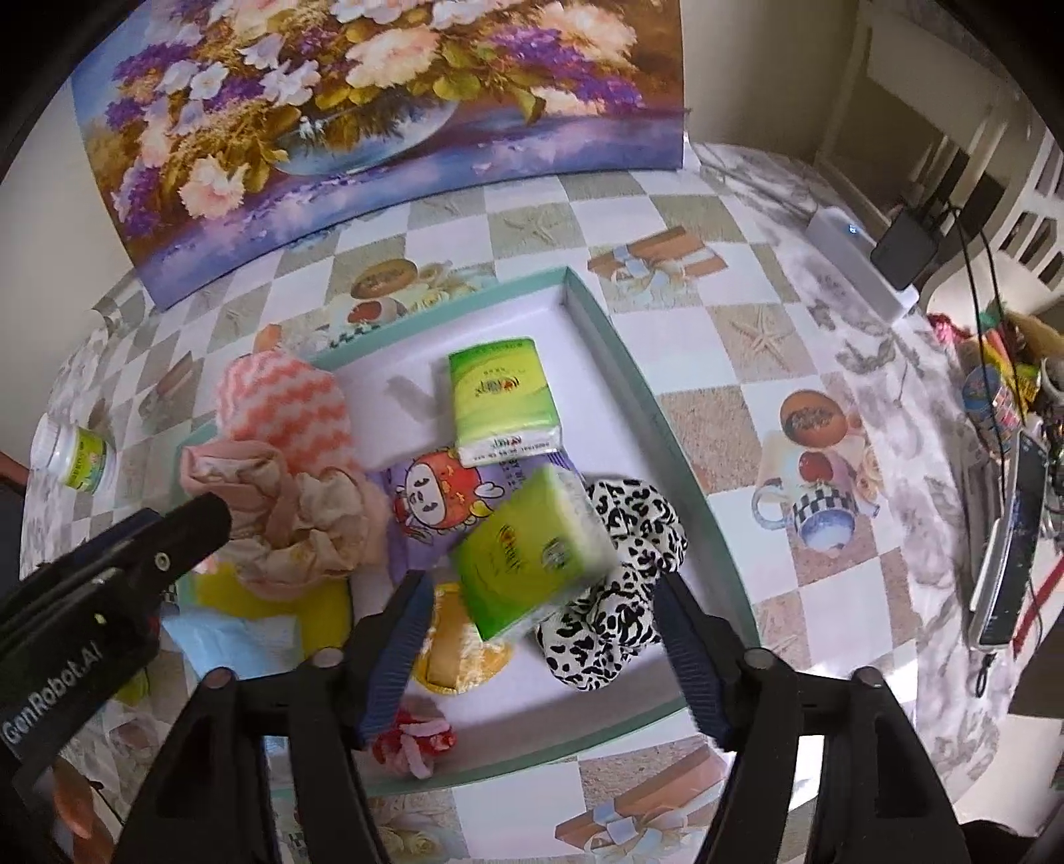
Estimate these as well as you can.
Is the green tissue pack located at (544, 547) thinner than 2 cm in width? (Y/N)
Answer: N
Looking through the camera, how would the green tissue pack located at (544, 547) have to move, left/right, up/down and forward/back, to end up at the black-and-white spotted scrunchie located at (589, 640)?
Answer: 1.8 cm to the right, 4.2 cm down, 1.0 cm forward
